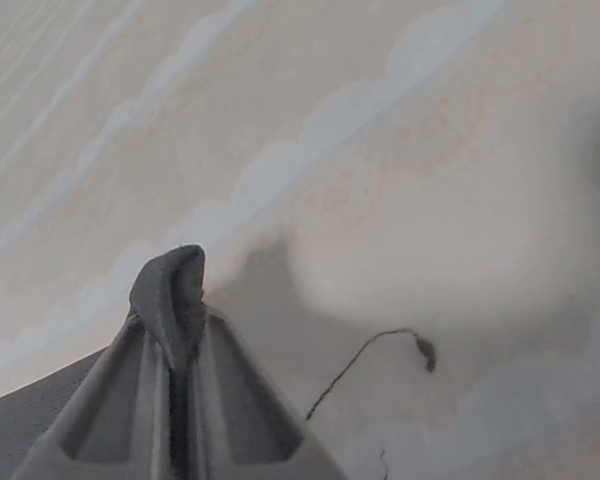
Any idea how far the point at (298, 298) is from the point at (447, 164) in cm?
roughly 4.7 centimetres
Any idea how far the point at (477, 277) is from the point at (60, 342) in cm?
roughly 14.8 centimetres
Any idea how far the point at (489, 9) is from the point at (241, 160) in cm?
roughly 8.2 centimetres
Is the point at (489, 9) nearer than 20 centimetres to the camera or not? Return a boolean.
true
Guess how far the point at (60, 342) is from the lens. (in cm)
roughly 14.6 centimetres
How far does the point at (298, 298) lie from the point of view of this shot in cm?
roughly 10.4 centimetres
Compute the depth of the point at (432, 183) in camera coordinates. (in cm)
roughly 9.2 centimetres
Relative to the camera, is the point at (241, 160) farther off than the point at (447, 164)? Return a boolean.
true
